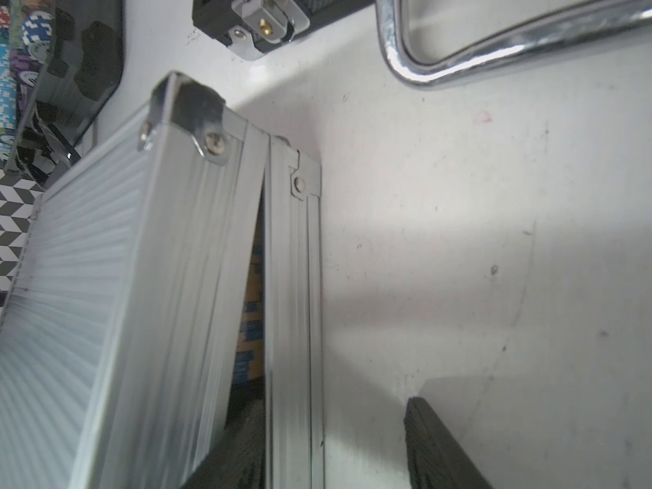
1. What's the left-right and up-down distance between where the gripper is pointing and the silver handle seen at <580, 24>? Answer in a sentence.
The in-plane displacement between the gripper axis and the silver handle seen at <580, 24> amounts to 6.0 cm right and 10.4 cm up.
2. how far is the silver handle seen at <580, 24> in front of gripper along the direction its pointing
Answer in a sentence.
The approach-axis offset between the TCP and the silver handle seen at <580, 24> is 2.0 cm.
